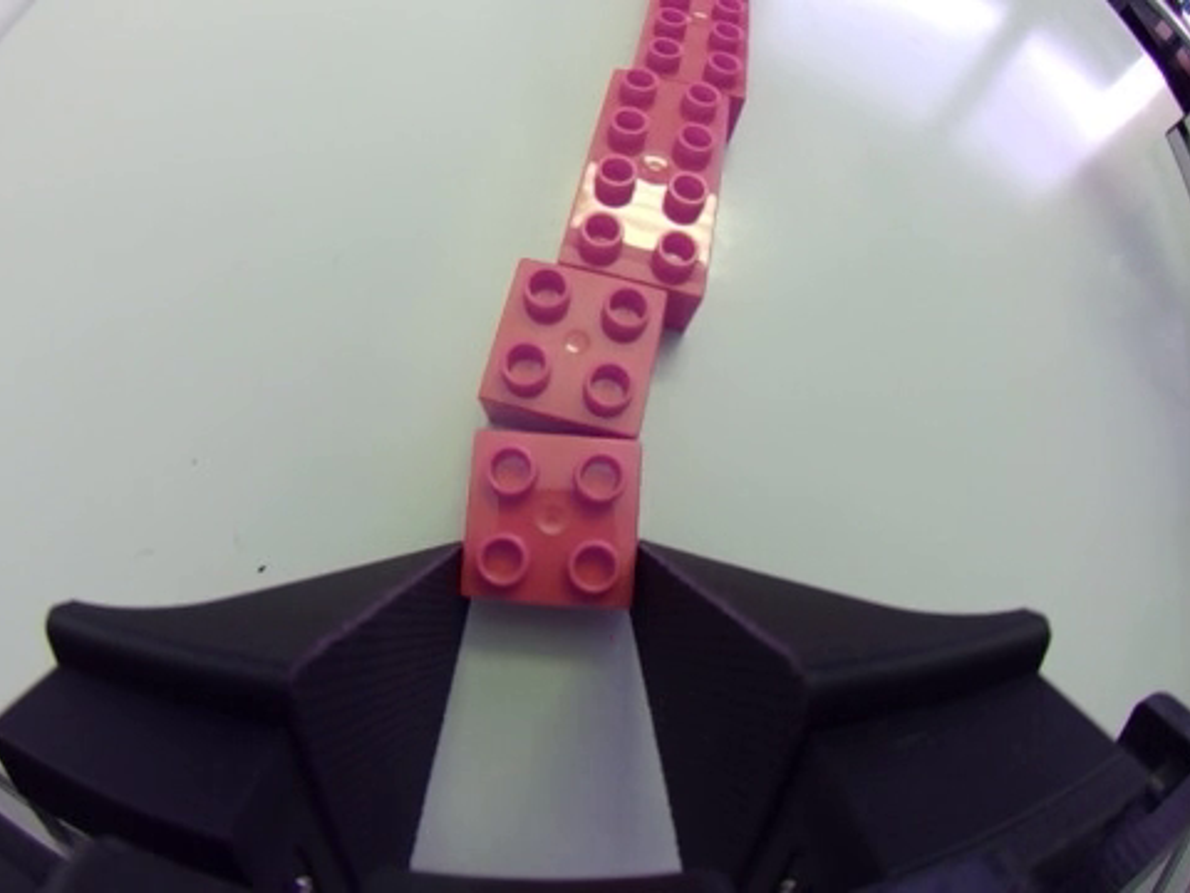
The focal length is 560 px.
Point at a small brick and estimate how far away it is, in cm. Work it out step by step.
Location: (556, 484)
Edge pixels: (466, 513), (634, 527)
Size in pixels = √((634 − 466)² + (527 − 513)²) = 169 px
Actual size ≈ 2.9 cm
Depth = focal length × actual size ÷ size in pixels = 560 × 2.9 ÷ 169 = 9.6 cm
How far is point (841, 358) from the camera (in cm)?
12.6
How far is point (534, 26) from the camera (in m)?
0.156
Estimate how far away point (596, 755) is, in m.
0.105
